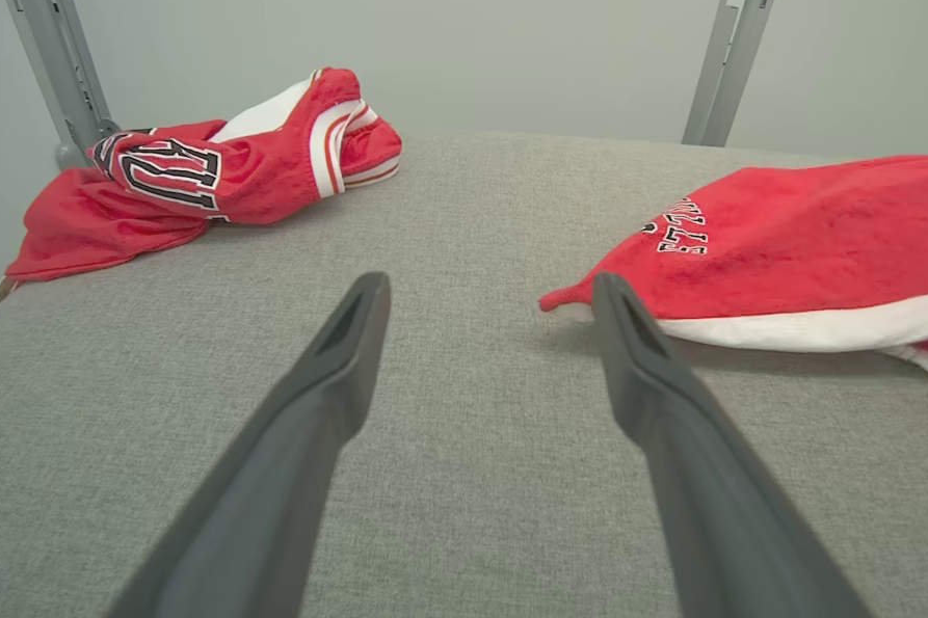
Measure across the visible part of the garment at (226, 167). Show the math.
Physical size ≈ 25.4 cm
Endpoints: (27, 229), (382, 120)
Size in pixels = √((382 - 27)² + (229 - 120)²) = 371 px
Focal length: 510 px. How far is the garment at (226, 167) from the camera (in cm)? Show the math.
Distance from the camera = focal length × physical size / size in pixels = 510 × 25.4 / 371 = 34.9 cm
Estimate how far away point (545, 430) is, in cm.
22.9
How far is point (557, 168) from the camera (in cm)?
43.3
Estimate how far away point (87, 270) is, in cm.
31.5
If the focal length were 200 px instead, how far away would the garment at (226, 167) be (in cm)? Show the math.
Distance from the camera = focal length × physical size / size in pixels = 200 × 25.4 / 371 = 13.7 cm
